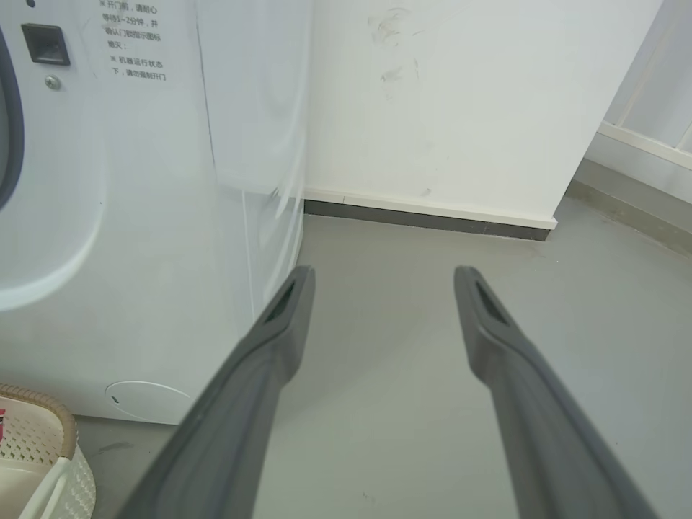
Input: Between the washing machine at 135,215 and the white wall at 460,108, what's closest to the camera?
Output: the washing machine
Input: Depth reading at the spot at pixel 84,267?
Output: around 12.2 in
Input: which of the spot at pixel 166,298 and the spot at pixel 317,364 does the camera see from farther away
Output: the spot at pixel 317,364
